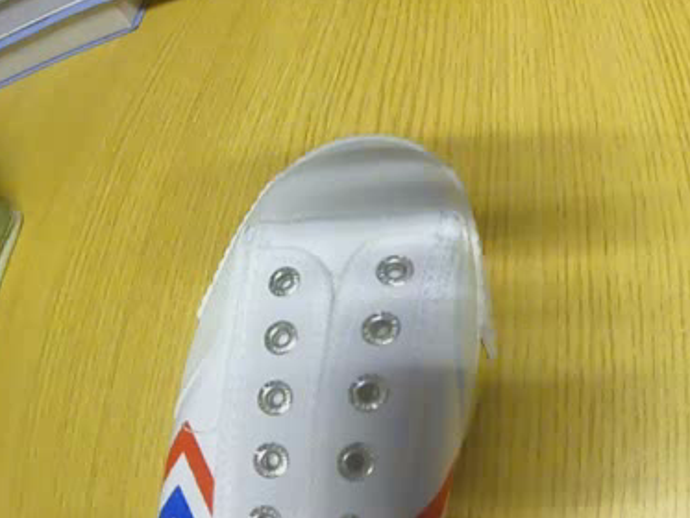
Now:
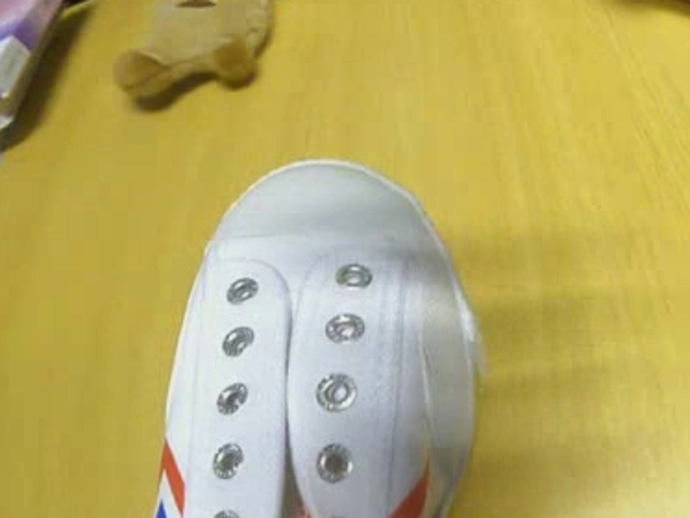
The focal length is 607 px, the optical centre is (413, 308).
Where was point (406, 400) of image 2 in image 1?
moved
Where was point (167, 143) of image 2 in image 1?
[457, 10]
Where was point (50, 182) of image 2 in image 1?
[243, 45]
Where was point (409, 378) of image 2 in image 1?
moved
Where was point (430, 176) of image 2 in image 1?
out of view
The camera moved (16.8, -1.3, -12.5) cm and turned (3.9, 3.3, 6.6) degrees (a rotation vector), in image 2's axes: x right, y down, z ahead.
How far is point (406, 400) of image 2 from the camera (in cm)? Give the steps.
Match in image 1: it moved, so can't triangulate
Estimated depth ≈ 14.5 cm
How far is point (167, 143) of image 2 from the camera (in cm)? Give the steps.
Match in image 1: (457, 10)
Lens distortion: too large to triangulate
Estimated depth ≈ 40.5 cm
